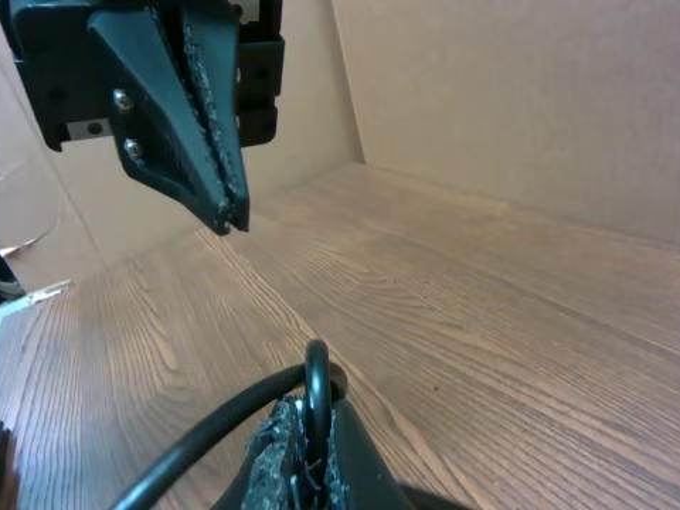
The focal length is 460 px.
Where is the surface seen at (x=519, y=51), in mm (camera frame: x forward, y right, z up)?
(604, 234, 266)

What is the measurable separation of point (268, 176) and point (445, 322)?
64.2 centimetres

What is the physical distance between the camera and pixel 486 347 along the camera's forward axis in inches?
18.18

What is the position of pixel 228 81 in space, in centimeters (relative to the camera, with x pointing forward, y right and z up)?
(14.9, -3.6, 5.7)

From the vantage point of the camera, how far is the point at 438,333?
49.8 cm

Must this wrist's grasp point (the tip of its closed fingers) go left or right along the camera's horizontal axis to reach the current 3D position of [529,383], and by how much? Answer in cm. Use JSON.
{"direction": "right", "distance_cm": 17.0}

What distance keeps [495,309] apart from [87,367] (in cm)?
53.6

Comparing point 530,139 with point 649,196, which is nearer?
point 649,196

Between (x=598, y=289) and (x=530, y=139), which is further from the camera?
(x=530, y=139)

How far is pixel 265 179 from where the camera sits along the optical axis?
40.52 inches

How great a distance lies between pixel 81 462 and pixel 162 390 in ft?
0.347

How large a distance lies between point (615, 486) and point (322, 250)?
50.3 centimetres

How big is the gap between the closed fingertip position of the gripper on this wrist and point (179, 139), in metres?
0.095

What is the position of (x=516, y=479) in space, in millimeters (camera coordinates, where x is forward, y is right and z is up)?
(340, 129, -164)

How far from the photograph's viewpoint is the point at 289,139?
1029 millimetres

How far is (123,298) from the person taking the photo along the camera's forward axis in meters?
0.777

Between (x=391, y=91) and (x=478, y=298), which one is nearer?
(x=478, y=298)

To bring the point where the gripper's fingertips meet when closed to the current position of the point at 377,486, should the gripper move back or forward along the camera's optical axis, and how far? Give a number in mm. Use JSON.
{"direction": "back", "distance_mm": 35}

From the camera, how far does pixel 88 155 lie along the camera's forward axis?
33.51 inches

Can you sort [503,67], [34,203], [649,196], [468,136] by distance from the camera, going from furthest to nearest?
[34,203] > [468,136] > [503,67] > [649,196]

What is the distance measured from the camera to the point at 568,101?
1.870ft

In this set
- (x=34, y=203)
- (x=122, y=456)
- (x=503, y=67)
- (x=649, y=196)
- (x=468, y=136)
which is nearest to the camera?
(x=122, y=456)

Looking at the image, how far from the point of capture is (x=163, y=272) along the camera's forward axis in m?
0.827

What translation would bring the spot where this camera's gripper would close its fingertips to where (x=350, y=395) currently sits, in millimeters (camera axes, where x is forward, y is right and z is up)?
(356, 13, -103)

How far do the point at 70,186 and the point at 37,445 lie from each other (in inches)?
20.43

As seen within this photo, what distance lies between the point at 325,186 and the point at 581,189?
0.526 m

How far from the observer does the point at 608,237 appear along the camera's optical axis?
1.879 ft
